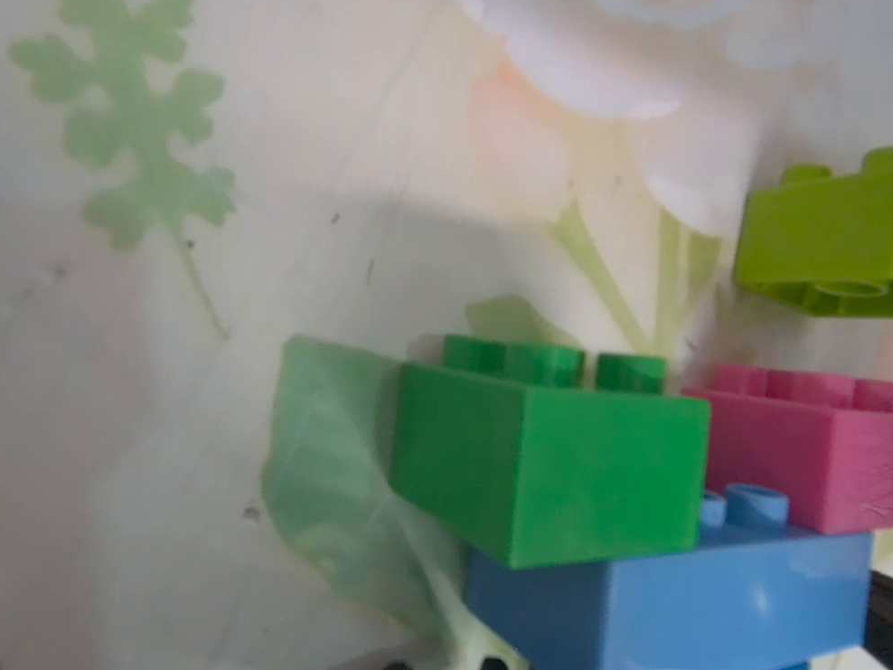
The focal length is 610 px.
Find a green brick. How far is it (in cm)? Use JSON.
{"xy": [555, 471], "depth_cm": 7.3}
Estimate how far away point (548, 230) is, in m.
0.108
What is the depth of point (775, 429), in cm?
10.7
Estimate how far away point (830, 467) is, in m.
0.100
